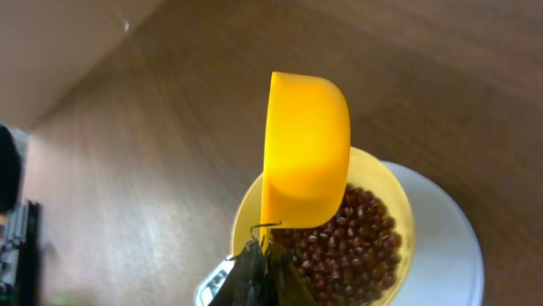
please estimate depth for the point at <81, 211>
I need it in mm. I'd estimate 477 mm.
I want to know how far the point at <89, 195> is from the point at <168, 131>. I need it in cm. 17.6 cm
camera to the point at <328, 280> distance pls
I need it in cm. The depth is 20.2 cm.
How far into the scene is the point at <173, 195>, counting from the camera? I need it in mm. The point at <173, 195> sits about 391 mm away.
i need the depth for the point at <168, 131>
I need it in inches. That's 18.5 in.
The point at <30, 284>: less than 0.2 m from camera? Nope.
